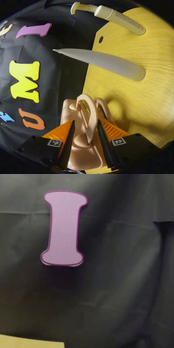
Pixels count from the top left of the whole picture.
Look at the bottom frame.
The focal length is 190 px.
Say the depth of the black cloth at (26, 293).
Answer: 69.4 centimeters
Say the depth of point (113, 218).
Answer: 73.7 centimeters
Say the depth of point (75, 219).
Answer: 68.8 centimeters
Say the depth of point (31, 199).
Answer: 67.4 centimeters
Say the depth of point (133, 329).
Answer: 76.7 centimeters
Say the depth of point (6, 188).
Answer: 66.7 centimeters
